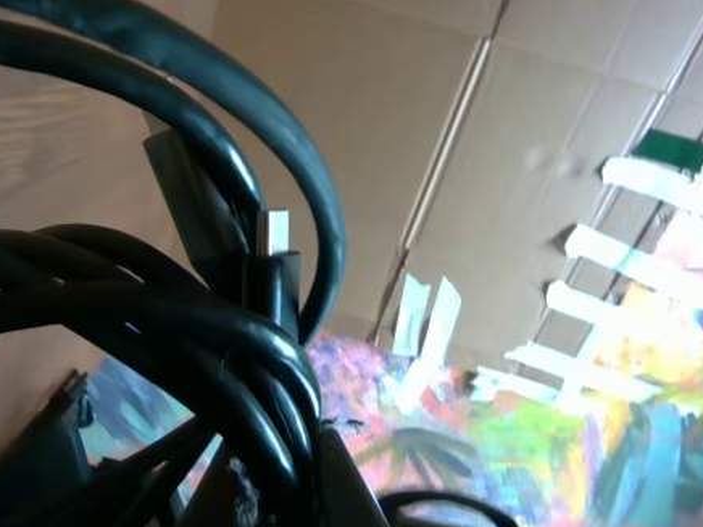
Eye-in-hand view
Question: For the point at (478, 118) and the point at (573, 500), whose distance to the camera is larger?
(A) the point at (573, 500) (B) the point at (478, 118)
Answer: A

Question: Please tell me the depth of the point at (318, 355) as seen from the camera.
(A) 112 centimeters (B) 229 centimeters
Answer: A

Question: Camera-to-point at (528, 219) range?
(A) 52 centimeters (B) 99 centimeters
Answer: B

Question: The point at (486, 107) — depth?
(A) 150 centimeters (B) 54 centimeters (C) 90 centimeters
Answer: C

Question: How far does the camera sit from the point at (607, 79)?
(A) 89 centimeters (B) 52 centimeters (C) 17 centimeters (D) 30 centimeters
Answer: A

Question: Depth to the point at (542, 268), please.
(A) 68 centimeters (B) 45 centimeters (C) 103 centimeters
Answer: C

